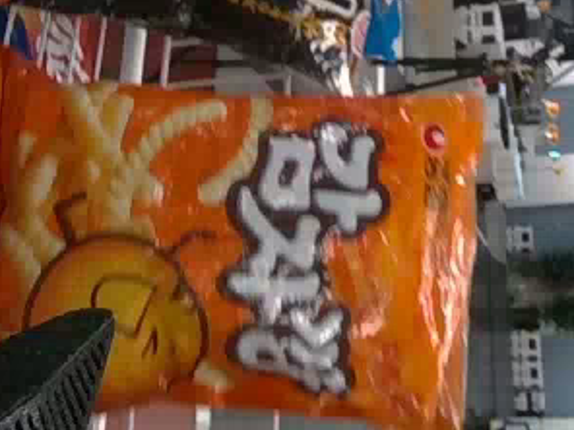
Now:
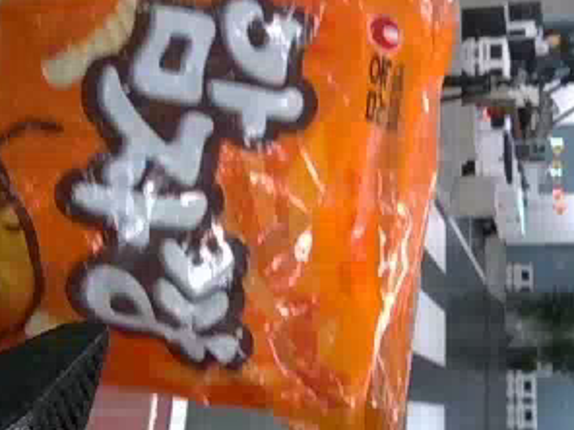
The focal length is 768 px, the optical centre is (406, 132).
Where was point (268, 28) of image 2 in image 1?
[351, 145]
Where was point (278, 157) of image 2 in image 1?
[366, 242]
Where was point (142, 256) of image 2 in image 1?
[277, 322]
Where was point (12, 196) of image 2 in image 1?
[188, 288]
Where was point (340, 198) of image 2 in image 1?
[410, 267]
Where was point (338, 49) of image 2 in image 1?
[401, 156]
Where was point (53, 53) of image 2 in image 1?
[204, 180]
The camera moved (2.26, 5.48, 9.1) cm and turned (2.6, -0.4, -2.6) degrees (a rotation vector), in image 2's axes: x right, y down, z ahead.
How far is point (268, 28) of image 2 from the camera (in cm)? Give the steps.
Match in image 1: (351, 145)
Lens distortion: small
Without the rotation = (351, 145) rotated by (-2.6, 0.4, 2.6) degrees = (355, 177)
Disparity in y = 177 - 28 = 149 px
Pixels from centre = 177 - 132 = 45 px
Depth = (focal length × move down - pixels from centre × move ahead) / disparity = (768 × 5.48 - 45 × 9.1) / 149 = (4208.64 - 409.5) / 149 = 3799.14 / 149 = 25.5 cm
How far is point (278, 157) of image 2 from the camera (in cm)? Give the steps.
Match in image 1: (366, 242)
Lens distortion: small
Without the rotation = (366, 242) rotated by (-2.6, 0.4, 2.6) degrees = (365, 276)
Disparity in y = 276 - 157 = 119 px
Pixels from centre = 276 - 132 = 144 px
Depth = (focal length × move down - pixels from centre × move ahead) / disparity = (768 × 5.48 - 144 × 9.1) / 119 = (4208.64 - 1310.4) / 119 = 2898.24 / 119 = 24.4 cm
